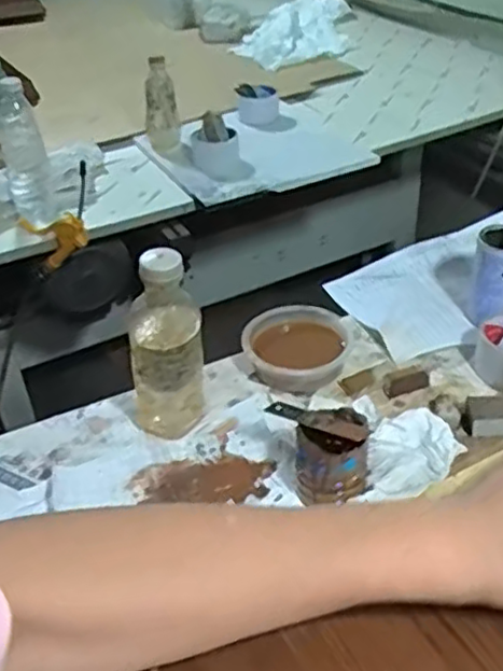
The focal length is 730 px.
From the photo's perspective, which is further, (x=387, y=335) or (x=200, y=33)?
(x=200, y=33)

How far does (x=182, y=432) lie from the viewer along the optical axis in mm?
789

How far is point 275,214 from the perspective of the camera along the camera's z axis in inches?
69.91

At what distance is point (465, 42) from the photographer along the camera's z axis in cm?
179.4

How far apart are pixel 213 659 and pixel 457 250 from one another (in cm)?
76.6

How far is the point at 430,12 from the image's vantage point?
1.966m

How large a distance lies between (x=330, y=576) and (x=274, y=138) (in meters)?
1.116

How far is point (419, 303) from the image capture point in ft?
3.079

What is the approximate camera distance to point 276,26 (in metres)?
1.850

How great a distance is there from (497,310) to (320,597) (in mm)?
629

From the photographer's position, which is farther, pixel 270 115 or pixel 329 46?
pixel 329 46

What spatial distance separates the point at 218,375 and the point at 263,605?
53.2 cm

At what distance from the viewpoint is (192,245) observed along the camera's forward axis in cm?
168.8

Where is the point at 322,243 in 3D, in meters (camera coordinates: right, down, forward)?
(0.190, -0.245, 1.920)

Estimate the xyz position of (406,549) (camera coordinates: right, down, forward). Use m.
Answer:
(0.073, 0.100, 0.344)

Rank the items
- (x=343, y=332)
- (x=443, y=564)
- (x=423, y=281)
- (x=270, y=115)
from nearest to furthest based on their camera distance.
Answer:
(x=443, y=564), (x=343, y=332), (x=423, y=281), (x=270, y=115)

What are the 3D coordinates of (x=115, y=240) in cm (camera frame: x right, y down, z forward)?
(-22.0, -15.4, 117.6)

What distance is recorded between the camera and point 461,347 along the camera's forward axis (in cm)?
88.4

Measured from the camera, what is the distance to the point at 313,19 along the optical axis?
6.354ft

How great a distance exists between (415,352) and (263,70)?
3.521ft

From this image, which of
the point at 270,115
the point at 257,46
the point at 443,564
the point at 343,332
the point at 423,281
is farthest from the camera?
the point at 257,46

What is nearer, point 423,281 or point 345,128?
point 423,281

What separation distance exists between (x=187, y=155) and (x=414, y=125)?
46.7 cm
